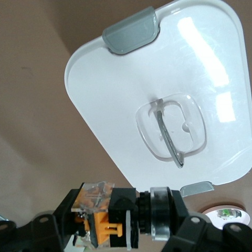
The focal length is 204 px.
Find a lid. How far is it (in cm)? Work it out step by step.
Pixel: (204, 79)
Edges: (85, 120), (249, 82)
Span in pixels = sqrt((249 - 85)^2 + (120 - 82)^2) = 168 px
True span ≈ 23.7 cm
Distance from the camera = focal length * true span / span in pixels = 204 * 23.7 / 168 = 28.8 cm
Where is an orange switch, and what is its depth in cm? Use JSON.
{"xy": [105, 227], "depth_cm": 12.4}
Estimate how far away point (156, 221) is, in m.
0.127
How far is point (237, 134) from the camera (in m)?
0.317
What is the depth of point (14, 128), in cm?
51.8
